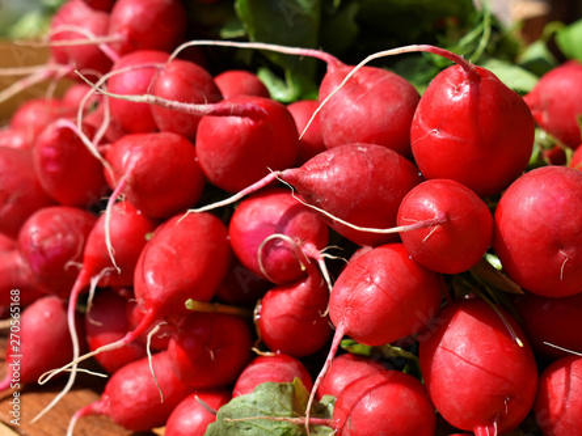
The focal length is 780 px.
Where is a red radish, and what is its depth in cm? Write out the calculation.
Location: (354, 98)
Edges: (184, 43), (409, 127)
Apparent span = sqrt((409 - 184)^2 + (127 - 43)^2) = 240 px
True span: about 7.0 cm
Distance = focal length * true span / apparent span = 780 * 7.0 / 240 = 22.8 cm
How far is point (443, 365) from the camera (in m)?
0.204
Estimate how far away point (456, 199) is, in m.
0.198
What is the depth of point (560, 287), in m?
0.202
